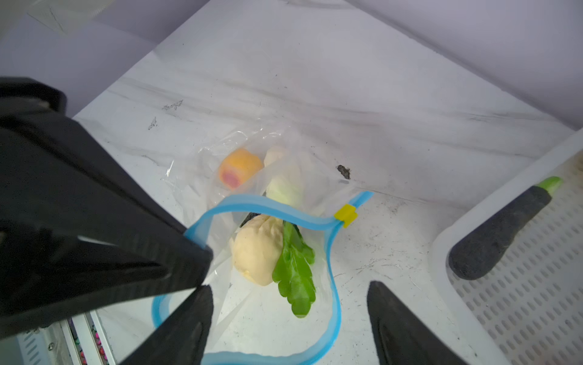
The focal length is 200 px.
- the white basket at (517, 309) side relative to gripper (left/right): right
- Camera frame vertical offset sign from the gripper axis for the white basket: down
- the white basket forward distance from tips along the gripper's axis (cm): 8.7
